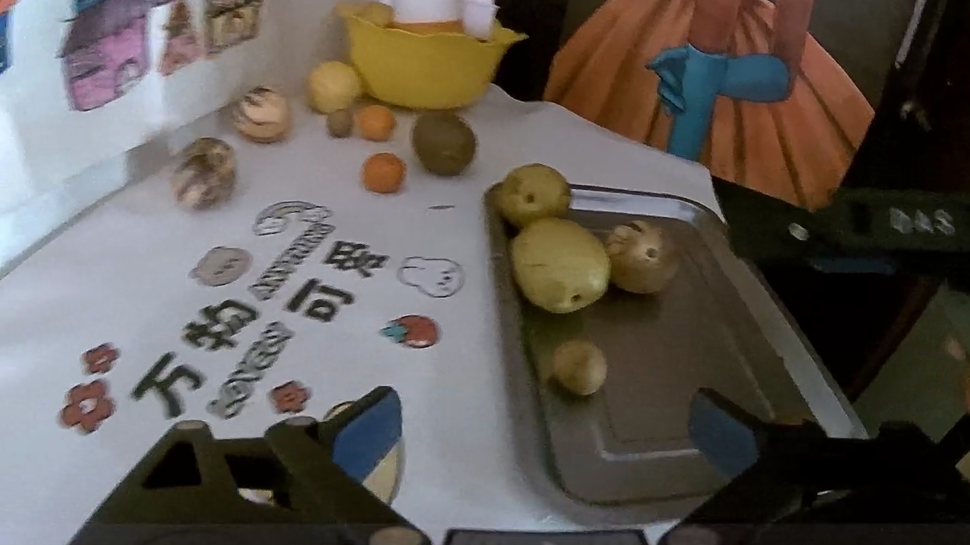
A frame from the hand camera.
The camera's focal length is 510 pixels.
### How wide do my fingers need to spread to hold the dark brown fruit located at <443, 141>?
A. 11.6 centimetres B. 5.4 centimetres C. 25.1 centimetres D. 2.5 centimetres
B.

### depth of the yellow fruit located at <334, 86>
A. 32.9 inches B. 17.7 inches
B.

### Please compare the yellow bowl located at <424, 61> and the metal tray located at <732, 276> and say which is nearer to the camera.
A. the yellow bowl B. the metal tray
B.

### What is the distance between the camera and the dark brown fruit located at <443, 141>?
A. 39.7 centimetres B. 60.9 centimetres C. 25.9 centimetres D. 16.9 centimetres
A.

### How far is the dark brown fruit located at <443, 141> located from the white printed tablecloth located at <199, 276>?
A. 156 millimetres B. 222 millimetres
B.

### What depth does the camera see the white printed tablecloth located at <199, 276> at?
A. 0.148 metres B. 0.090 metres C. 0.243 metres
C.

